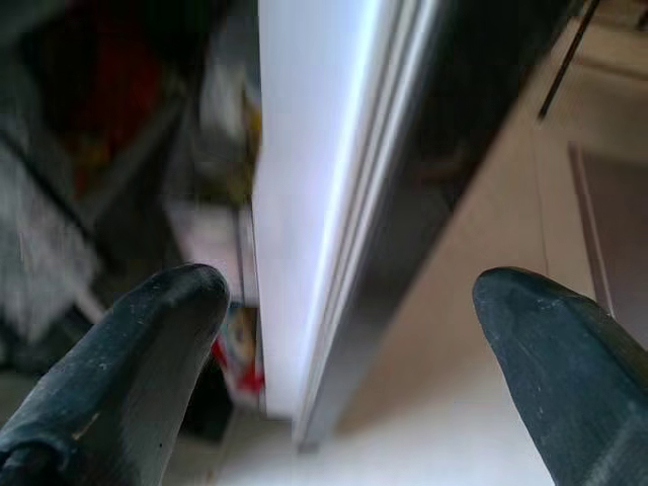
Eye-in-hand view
<question>In the actual world, pixel (x=459, y=409) is how far from pixel (x=146, y=304) in cm? Format: JSON</question>
<answer>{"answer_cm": 86.2}</answer>
<question>Can you tell how far pixel (x=452, y=405) is from the camera in cm? Format: JSON</question>
<answer>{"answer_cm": 81.4}</answer>
<question>Does pixel (x=556, y=377) appear closer to the camera than pixel (x=459, y=409) in this picture? Format: JSON</question>
<answer>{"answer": true}</answer>
<question>How far are pixel (x=524, y=374) and pixel (x=552, y=352) from each other in cm? Format: JSON</question>
<answer>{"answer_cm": 1.0}</answer>
<question>Estimate how far from the lens pixel (x=552, y=352) is. I need it in cm. Format: JSON</question>
<answer>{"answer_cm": 7.2}</answer>
<question>How far is pixel (x=452, y=405) away from pixel (x=599, y=329) in cm? Format: JSON</question>
<answer>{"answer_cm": 83.8}</answer>
